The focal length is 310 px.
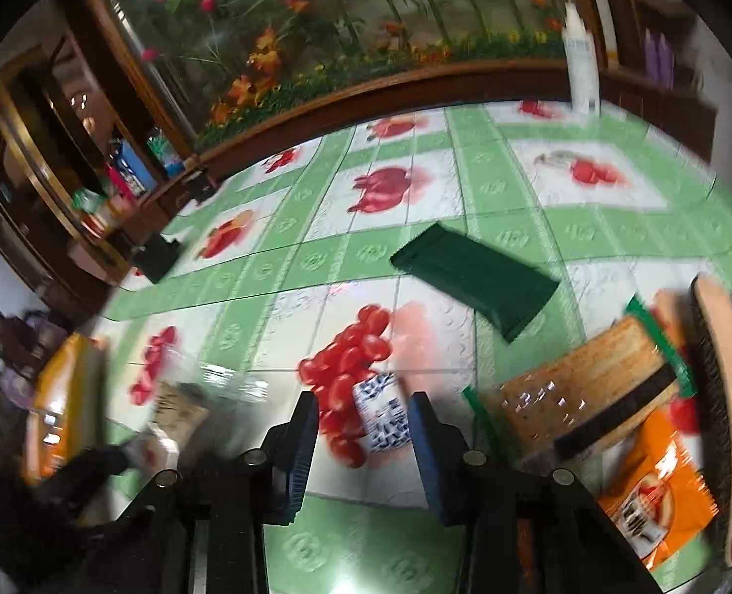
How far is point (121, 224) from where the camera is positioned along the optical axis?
127.1cm

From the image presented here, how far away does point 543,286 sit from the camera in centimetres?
15.0

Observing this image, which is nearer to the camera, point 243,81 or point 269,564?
point 269,564

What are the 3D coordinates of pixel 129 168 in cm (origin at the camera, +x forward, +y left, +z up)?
(120.9, 131.5, 76.3)

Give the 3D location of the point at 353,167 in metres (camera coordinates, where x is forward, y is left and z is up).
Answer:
(0.338, 0.014, 0.154)

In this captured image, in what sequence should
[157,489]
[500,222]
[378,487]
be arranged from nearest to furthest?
[157,489], [378,487], [500,222]

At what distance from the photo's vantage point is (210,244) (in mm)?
349

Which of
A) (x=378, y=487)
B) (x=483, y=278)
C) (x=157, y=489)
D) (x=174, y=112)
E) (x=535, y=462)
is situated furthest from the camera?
(x=174, y=112)

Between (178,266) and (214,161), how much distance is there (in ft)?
3.556

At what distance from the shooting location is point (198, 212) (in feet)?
1.550

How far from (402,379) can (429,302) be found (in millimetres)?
50

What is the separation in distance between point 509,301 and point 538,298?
18mm

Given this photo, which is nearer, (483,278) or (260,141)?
(483,278)

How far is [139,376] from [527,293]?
1.091ft

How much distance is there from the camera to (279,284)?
23.5cm

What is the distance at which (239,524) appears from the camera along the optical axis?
0.162 feet

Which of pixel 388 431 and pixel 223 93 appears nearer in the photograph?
pixel 388 431

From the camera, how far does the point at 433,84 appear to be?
0.851m

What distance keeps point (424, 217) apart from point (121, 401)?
0.336 meters

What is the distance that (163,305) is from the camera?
299 millimetres

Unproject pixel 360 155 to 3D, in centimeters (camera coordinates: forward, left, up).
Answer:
(35.9, 0.6, 18.1)

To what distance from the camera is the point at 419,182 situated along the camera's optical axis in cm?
26.7

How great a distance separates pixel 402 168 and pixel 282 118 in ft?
3.168
